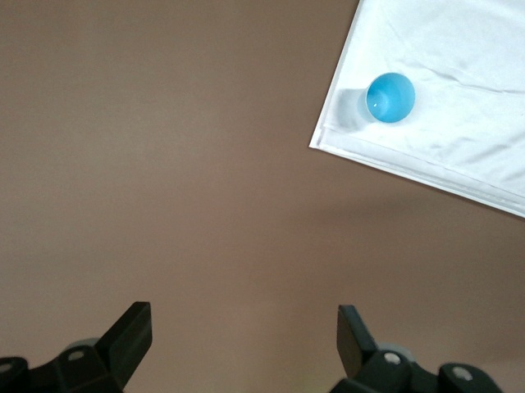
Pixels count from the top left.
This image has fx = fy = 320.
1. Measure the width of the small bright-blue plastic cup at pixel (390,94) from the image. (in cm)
about 7.3 centimeters
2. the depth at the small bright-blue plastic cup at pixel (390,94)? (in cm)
about 50.4 centimeters
